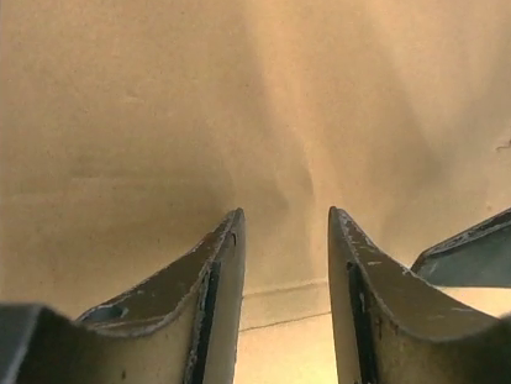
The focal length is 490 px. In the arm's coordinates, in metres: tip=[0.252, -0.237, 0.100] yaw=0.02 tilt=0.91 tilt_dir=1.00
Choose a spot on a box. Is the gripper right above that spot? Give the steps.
Box: at (261, 47)
Where the gripper would land: (252, 209)
Offset right in the picture ~ 0.007 m
Offset up in the picture ~ 0.054 m
Picture right, in the arm's axes = (cos(yaw), sin(yaw)) = (cos(0.02), sin(0.02)) = (1.000, 0.020)
Picture up, in the arm's axes = (-sin(yaw), cos(yaw)) = (-0.020, 1.000)
Move = offset right * picture right + offset up * picture up = 0.007 * (1.000, 0.020) + 0.054 * (-0.020, 1.000) = (0.006, 0.054) m
New position = tip + move = (0.252, -0.237) + (0.006, 0.054) = (0.258, -0.183) m
Length of the move = sqrt(0.006**2 + 0.054**2) = 0.054 m
Lined up (within 0.02 m)? 0.054 >= 0.02, so no
